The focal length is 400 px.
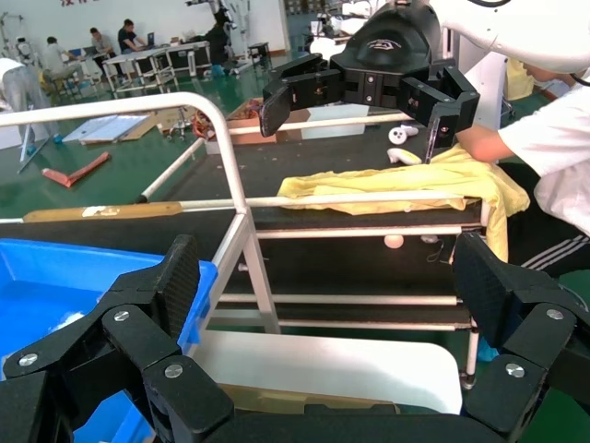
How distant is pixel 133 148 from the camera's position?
4179 mm

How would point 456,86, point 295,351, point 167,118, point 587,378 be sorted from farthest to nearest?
point 167,118
point 295,351
point 456,86
point 587,378

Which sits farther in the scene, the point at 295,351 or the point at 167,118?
the point at 167,118

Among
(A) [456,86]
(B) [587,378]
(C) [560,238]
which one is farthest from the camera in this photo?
(C) [560,238]

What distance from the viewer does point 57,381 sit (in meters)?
0.09

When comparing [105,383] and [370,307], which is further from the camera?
[370,307]

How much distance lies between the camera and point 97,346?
0.341 ft

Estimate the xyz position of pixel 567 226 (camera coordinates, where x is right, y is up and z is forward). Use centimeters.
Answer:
(85.5, -1.6, 123.4)

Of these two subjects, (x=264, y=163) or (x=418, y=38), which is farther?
(x=264, y=163)

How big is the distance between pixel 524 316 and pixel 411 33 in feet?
0.81

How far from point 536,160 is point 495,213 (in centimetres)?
20.2

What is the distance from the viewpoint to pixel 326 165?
1417 mm

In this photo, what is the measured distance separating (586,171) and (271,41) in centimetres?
544.3

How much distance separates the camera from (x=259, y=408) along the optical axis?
0.62 meters

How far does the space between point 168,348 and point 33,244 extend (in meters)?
0.58

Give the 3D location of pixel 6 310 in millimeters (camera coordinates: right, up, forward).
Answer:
(-393, -122, 548)

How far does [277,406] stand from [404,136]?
3.673ft

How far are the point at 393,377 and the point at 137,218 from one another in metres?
0.55

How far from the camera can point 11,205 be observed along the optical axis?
327.9 centimetres

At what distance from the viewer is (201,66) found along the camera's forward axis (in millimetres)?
5715

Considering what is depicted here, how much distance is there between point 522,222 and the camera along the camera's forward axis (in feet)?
4.27

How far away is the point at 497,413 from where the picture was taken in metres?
0.07

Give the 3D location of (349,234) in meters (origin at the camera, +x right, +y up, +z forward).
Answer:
(0.151, -0.037, 1.097)
